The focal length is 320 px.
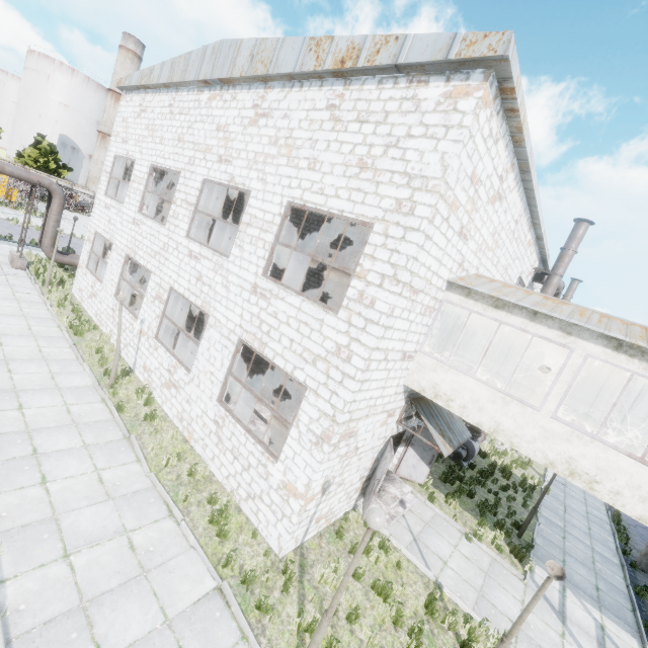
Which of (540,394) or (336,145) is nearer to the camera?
(336,145)

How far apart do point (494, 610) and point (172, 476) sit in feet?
30.4

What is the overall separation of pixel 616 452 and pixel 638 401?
261 ft

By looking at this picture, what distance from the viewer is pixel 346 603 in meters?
7.02

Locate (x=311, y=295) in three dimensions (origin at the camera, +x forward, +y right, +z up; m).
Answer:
(19.30, -0.75, 1.72)

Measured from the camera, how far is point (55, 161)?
50.9m

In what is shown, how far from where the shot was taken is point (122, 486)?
7840mm

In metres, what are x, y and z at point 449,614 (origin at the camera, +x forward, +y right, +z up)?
(7.65, 2.95, -6.85)

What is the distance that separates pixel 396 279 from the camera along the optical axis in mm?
6508

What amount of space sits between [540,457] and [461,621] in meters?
4.37

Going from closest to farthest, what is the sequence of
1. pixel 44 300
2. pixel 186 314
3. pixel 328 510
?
pixel 328 510
pixel 44 300
pixel 186 314

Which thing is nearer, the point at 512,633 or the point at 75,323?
the point at 512,633

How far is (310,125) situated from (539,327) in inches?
291

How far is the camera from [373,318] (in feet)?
22.1

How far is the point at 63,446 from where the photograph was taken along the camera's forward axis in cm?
830

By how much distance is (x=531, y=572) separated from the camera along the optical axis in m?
10.3

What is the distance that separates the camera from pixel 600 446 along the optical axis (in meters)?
6.40

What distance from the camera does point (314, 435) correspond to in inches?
290

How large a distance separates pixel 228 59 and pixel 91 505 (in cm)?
1305

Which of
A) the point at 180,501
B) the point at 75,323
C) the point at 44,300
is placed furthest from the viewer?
the point at 44,300

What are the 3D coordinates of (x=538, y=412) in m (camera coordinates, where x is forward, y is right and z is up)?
(7.06, 4.67, -1.93)

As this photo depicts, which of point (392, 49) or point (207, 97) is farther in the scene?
point (207, 97)

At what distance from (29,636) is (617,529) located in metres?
22.4
